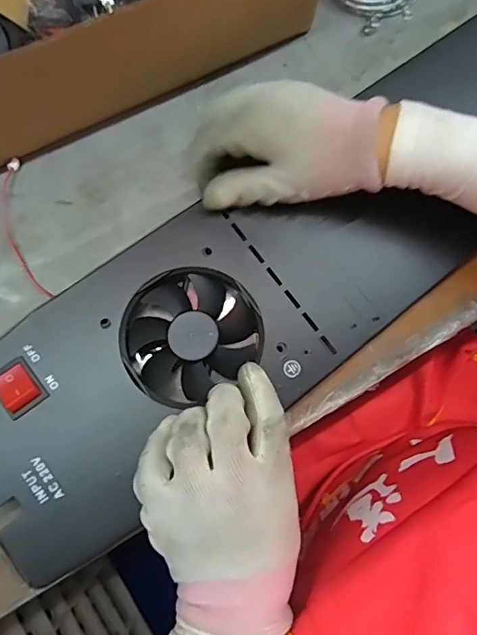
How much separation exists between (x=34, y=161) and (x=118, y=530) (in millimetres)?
265

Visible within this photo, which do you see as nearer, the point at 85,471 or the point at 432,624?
the point at 432,624

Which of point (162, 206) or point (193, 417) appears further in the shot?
point (162, 206)

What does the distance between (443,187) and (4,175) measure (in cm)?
30.9

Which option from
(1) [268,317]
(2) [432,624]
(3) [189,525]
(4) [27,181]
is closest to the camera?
(2) [432,624]

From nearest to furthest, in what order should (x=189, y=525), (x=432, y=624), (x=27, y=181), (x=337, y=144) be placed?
(x=432, y=624)
(x=189, y=525)
(x=337, y=144)
(x=27, y=181)

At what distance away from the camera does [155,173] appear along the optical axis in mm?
363

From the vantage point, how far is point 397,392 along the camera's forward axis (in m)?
0.47

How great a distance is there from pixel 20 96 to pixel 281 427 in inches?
11.26

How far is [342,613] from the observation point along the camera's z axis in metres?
0.26

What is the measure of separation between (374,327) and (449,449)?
0.319 feet

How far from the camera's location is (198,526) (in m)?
0.26

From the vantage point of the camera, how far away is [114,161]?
1.197ft

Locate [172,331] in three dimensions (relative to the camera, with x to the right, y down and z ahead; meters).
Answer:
(-0.043, 0.009, 0.321)

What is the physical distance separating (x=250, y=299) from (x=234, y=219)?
5.8 cm

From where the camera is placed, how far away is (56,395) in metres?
0.31

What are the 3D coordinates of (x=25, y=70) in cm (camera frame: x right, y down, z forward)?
(-14.4, -16.9, 32.2)

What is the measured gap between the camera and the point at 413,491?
0.996ft

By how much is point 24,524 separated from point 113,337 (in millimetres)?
120

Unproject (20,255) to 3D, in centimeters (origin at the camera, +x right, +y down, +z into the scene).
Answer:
(-15.4, -4.5, 34.4)

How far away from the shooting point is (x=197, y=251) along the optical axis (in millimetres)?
326

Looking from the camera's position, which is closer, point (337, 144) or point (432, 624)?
point (432, 624)

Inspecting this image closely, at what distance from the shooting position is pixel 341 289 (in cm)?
32.8
